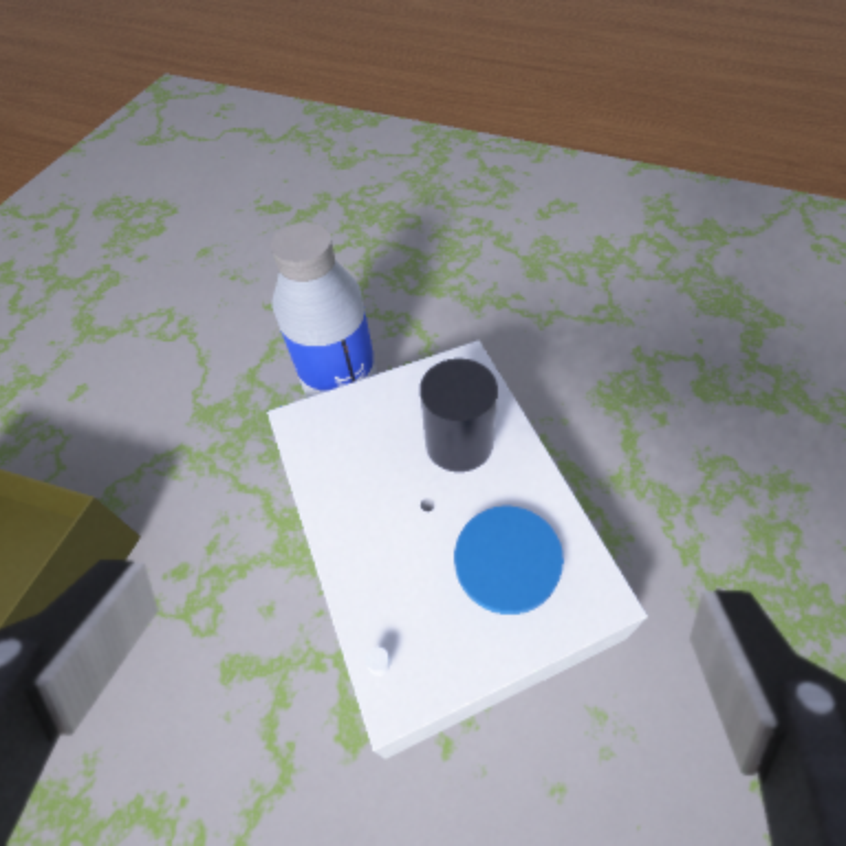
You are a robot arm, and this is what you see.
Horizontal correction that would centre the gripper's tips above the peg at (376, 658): 37 millimetres
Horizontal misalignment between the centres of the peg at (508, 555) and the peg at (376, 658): 76 millimetres
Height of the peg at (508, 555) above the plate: 7 millimetres
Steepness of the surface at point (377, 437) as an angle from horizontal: 0 deg
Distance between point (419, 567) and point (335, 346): 131 millimetres
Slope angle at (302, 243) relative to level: 0 deg
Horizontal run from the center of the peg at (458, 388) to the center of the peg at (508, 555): 73 millimetres
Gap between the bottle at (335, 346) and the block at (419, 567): 5 millimetres
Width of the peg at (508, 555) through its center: 53 millimetres
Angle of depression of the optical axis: 56 deg
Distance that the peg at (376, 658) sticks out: 11 millimetres
